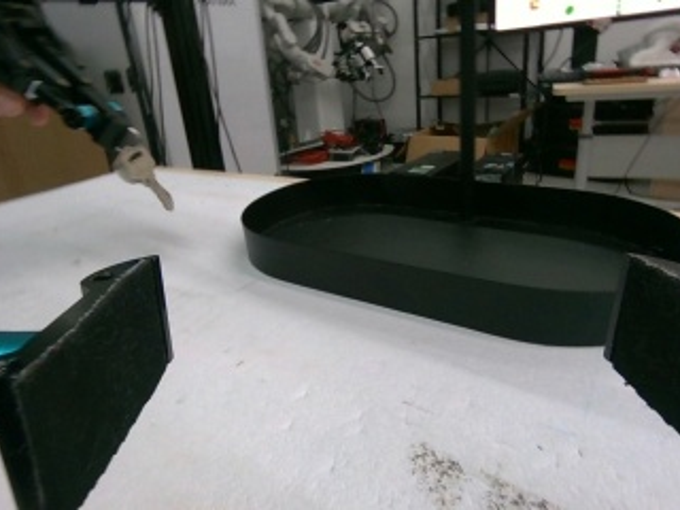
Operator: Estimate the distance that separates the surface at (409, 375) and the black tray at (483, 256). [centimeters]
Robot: 13.1cm
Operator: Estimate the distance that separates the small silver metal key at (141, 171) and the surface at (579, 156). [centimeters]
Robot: 167.7cm
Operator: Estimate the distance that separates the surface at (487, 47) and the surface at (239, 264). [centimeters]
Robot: 315.0cm
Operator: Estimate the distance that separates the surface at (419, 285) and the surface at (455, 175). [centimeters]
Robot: 166.9cm
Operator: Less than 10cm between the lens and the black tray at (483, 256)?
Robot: nope
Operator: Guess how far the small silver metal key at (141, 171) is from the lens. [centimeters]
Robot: 32.5cm
